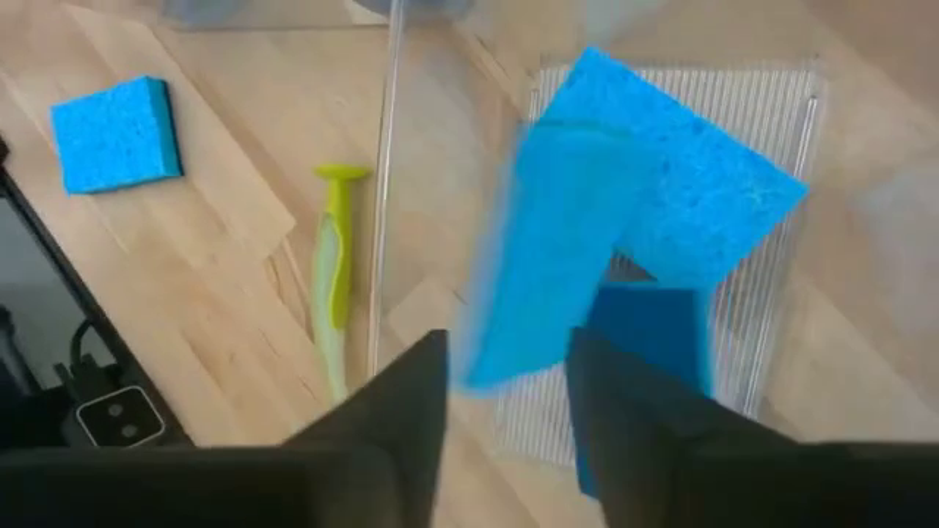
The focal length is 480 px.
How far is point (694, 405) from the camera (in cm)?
6.9
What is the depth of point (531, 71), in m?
0.228
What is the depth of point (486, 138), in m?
0.241
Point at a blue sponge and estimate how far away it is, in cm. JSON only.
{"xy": [112, 125], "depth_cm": 31.8}
